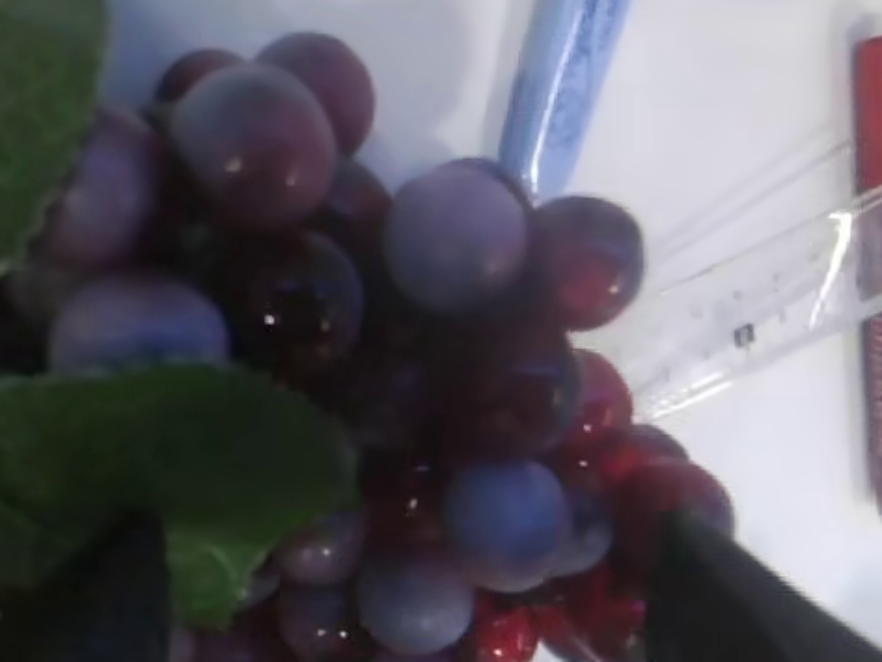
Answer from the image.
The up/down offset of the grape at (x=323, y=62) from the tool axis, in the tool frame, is 2.4 inches up.
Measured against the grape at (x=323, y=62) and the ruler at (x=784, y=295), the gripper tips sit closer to the grape.
